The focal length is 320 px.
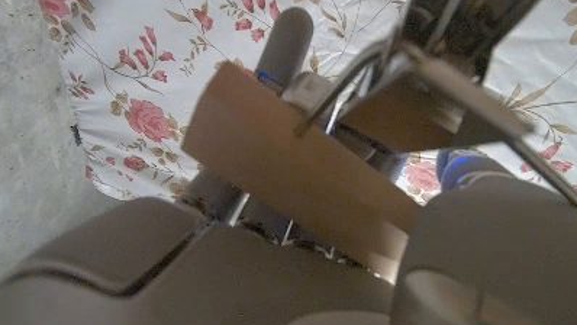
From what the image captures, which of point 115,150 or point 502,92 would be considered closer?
point 502,92

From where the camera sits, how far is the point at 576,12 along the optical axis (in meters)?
0.299

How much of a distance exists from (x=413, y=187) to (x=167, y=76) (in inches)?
16.21

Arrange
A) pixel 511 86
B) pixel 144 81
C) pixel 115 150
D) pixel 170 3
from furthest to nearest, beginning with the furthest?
pixel 115 150 → pixel 144 81 → pixel 170 3 → pixel 511 86

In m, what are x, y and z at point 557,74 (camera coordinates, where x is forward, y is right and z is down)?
(0.337, 0.302, -0.091)

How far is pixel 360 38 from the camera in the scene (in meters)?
0.385

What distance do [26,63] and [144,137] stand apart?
29.1cm

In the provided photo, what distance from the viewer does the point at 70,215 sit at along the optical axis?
3.500ft

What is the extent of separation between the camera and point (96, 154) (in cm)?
69.3

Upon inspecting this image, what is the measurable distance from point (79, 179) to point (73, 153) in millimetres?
112

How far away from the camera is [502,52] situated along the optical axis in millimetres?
341

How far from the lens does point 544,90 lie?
0.351 metres

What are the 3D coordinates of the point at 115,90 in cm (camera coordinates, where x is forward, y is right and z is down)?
(56.7, -28.1, -10.8)

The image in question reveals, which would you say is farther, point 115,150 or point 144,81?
point 115,150

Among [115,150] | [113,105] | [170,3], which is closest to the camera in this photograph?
[170,3]

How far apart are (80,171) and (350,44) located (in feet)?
3.126

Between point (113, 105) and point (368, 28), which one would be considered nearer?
point (368, 28)

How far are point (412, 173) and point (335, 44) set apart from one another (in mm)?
215

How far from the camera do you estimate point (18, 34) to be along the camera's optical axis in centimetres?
64.3

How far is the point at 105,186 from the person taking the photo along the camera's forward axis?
0.768 m

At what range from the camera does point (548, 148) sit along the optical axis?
0.390 meters

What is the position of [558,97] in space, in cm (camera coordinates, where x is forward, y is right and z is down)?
(35.0, 31.7, -7.0)

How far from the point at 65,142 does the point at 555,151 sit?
3.474ft
